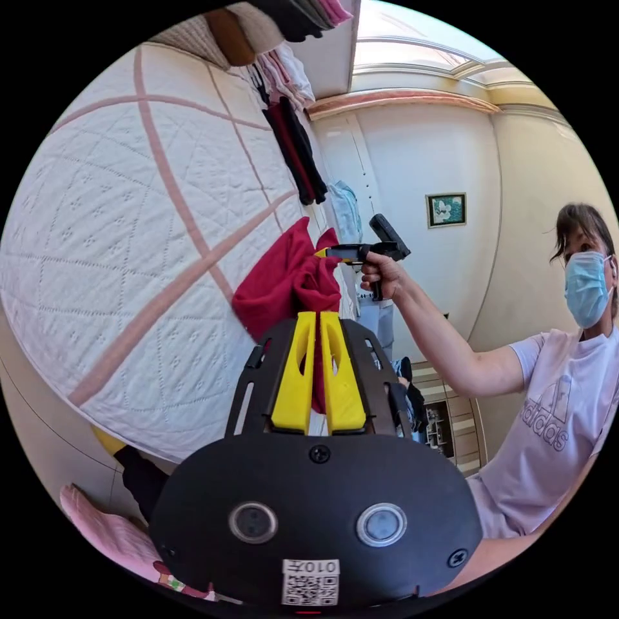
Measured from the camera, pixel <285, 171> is 0.40m away.
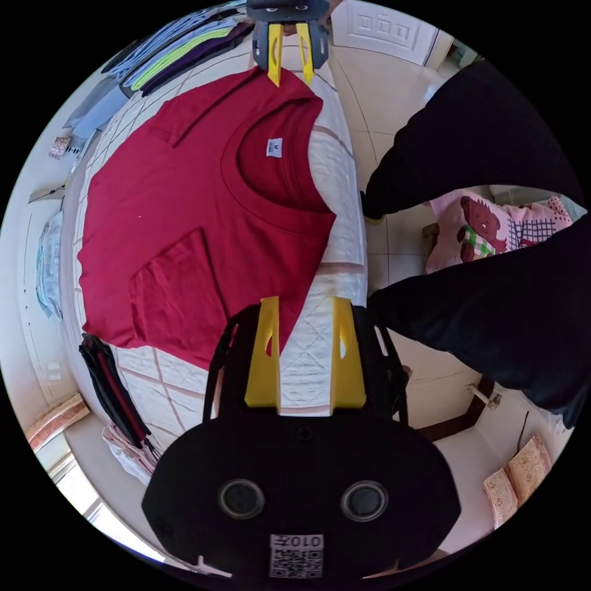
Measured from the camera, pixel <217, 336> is 0.21m away.
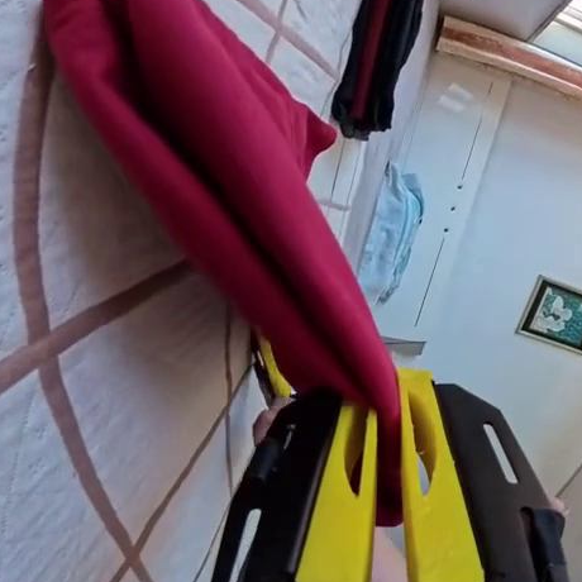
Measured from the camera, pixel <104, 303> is 0.19m away.
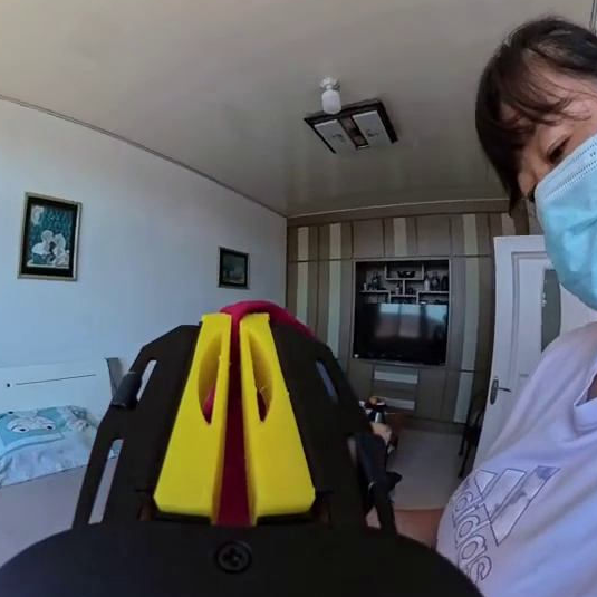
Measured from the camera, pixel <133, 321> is 2.43m away.
